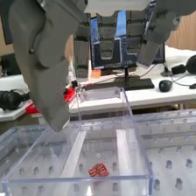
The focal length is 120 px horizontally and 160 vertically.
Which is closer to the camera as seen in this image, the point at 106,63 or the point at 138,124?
the point at 138,124

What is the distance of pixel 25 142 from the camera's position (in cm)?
29.5

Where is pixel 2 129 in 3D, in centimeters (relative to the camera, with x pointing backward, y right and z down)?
(-61.9, -50.5, 12.7)

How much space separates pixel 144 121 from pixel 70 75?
0.860m

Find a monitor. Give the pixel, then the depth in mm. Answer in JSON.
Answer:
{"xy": [117, 55], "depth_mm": 913}

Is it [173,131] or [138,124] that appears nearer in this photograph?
[173,131]

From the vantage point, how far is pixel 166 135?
0.219 metres

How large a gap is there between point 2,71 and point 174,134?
4.297ft

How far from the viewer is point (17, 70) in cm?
98.3

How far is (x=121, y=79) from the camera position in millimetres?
925

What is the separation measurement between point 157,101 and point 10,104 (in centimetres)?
79.5

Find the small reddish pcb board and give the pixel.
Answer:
(99, 170)

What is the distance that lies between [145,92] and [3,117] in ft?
2.554

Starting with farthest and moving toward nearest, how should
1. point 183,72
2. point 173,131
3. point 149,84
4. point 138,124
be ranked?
point 183,72
point 149,84
point 138,124
point 173,131

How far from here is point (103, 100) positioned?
26.6 cm

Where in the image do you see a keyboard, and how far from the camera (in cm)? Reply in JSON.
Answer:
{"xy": [120, 83], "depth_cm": 82.8}

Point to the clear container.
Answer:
(48, 179)

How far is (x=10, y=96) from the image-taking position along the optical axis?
68.7 centimetres

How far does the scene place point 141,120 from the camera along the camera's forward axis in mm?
274

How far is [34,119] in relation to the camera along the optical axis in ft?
2.300

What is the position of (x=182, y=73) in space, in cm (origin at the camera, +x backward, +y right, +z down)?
(-87.1, 61.0, -13.1)

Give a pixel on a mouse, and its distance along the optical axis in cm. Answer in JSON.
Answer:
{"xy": [165, 86], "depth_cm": 60.9}
